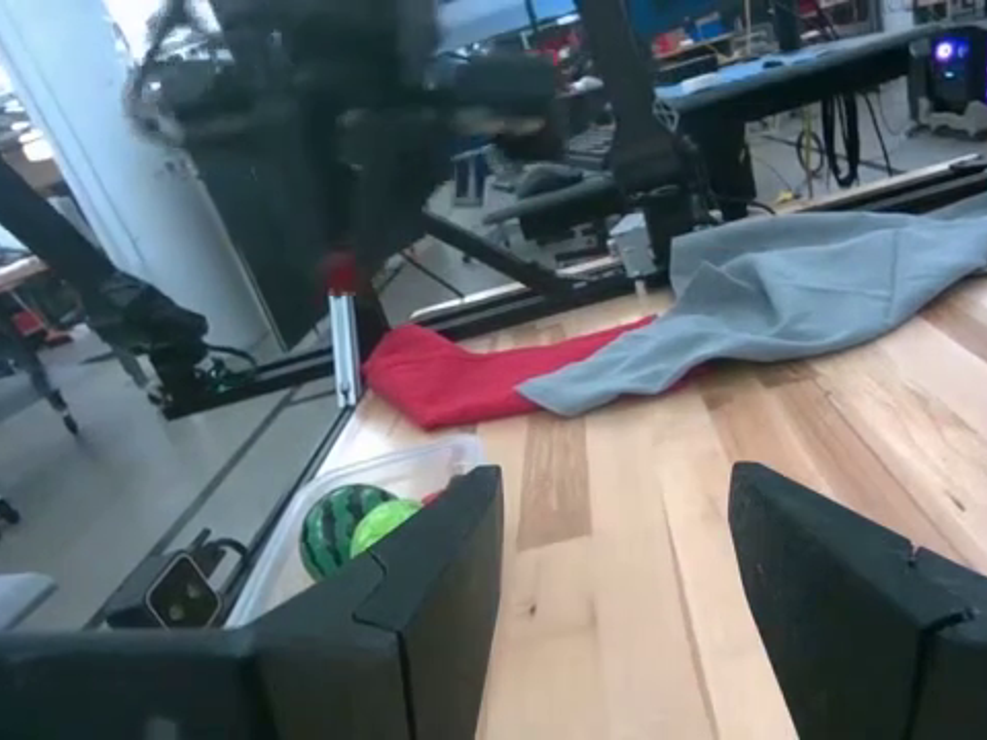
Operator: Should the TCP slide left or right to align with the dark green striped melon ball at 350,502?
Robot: left
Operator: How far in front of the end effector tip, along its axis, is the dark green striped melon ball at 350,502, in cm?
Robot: around 21.8cm
